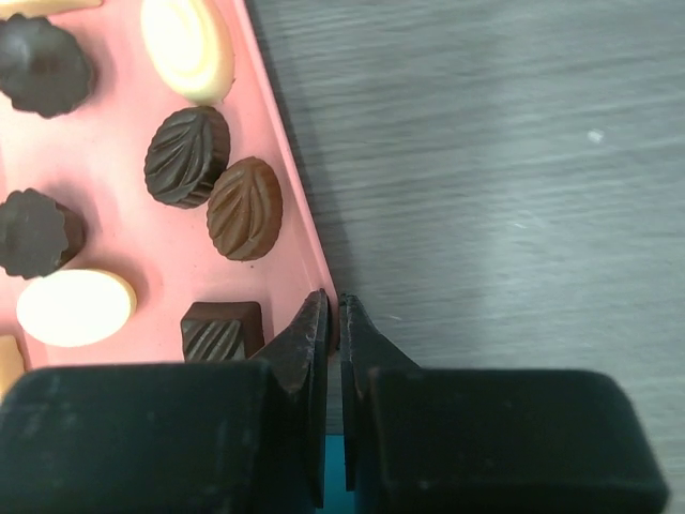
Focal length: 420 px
> Across, is the chocolate at (188,150) bigger than 1 cm? Return a boolean.
true
> Tell me the distance from the viewpoint to the pink tray. Roughly is fine. Tell me briefly.
15 cm, roughly.
> Any idea how far the pink tray at (81,157) is from the chocolate at (188,150)? Roughly is fine. Tell me briefly.
5 cm or so.
> How long is the chocolate at (188,150) physically? Roughly is fine. Answer in a sentence.
It's 3 cm long.
> Give the depth of the chocolate at (188,150) relative to the camera. Roughly is fine. Tell me briefly.
13 cm or so.
